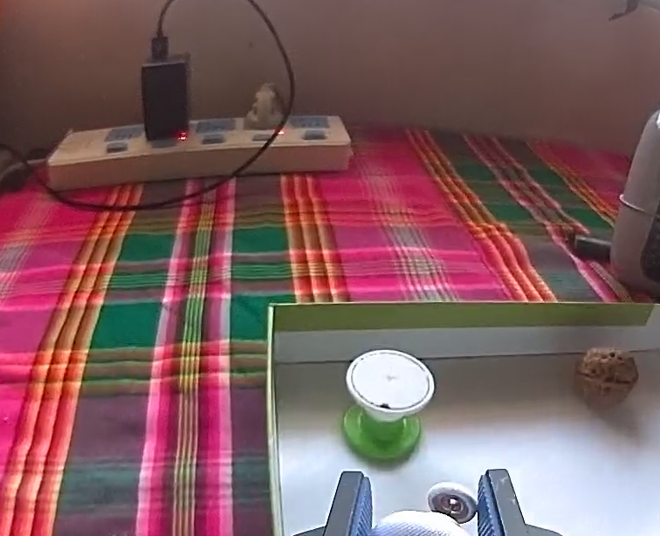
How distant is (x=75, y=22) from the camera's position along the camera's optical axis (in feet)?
1.479

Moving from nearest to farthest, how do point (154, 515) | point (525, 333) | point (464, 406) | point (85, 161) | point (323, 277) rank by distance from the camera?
point (154, 515) → point (464, 406) → point (525, 333) → point (323, 277) → point (85, 161)

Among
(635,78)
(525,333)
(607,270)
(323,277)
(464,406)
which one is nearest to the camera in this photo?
(464,406)

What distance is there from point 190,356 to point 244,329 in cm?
3.2

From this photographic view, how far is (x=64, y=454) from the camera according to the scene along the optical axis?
20.4cm

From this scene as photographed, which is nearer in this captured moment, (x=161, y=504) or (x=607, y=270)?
(x=161, y=504)

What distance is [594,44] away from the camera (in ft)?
1.671

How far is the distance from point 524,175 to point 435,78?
143 millimetres

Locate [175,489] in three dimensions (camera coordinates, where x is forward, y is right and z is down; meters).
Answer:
(0.194, -0.064, 0.084)

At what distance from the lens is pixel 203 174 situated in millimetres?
424

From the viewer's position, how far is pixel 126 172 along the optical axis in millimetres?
412

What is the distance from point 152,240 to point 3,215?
157 mm

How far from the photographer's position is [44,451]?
0.669 feet

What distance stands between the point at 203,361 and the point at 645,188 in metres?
0.275

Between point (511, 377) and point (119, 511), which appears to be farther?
point (511, 377)

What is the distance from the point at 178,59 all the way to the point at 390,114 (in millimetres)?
237

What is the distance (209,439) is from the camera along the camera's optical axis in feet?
0.709

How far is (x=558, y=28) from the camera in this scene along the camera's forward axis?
500 millimetres

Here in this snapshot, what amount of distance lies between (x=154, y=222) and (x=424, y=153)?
260 mm

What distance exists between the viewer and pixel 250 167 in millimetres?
430

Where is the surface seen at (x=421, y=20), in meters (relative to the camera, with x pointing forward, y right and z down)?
(0.496, 0.081, -0.251)

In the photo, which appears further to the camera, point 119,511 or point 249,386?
point 249,386

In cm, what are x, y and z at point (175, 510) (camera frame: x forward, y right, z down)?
(18.6, -6.2, 8.9)
